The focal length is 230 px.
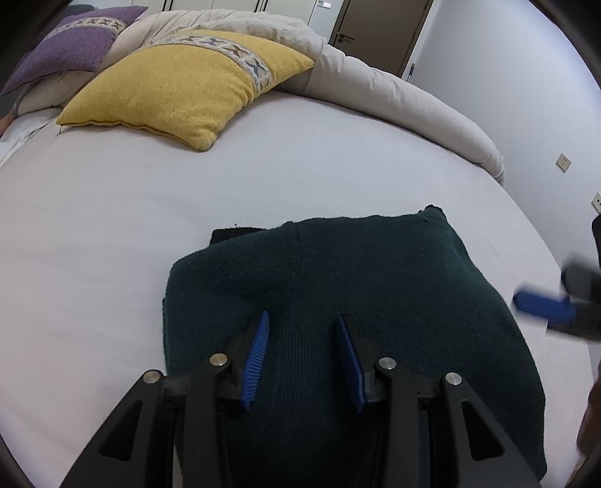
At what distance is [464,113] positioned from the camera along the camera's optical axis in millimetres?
1106

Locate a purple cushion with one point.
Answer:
(71, 41)

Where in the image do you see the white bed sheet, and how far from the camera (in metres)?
(112, 225), 0.133 metres

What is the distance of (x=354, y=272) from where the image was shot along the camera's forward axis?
0.145 meters

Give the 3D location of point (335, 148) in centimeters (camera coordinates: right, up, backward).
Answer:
(5.0, 15.8, -29.9)

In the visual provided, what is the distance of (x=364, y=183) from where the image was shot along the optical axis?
0.832 ft

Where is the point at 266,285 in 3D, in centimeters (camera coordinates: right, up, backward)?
(-1.9, -1.5, -13.1)

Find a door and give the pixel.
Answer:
(379, 29)

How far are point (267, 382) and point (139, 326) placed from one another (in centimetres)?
7.6

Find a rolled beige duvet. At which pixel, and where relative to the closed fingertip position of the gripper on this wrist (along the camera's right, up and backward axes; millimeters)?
[375,86], offset (177, 435, -273)

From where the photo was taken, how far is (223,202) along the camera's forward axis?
17.6 cm

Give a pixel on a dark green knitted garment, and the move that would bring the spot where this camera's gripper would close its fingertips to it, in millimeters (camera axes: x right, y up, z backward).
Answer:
(338, 300), offset (23, 10, -1)

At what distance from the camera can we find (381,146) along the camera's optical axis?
1.149ft

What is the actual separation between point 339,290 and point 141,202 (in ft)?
0.557

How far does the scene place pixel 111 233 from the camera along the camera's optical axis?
0.423ft

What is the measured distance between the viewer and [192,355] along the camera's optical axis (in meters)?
0.100

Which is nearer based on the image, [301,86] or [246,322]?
[246,322]

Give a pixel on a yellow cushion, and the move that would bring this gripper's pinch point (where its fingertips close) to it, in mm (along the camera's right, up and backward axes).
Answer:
[187, 86], offset (-141, 250, -72)

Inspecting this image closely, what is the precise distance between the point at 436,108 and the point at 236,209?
2.002 ft

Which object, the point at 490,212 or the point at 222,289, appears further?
the point at 490,212

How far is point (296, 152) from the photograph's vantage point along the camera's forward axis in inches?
10.23

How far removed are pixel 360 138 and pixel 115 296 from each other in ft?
1.327

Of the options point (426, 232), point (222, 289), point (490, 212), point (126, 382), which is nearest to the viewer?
point (126, 382)
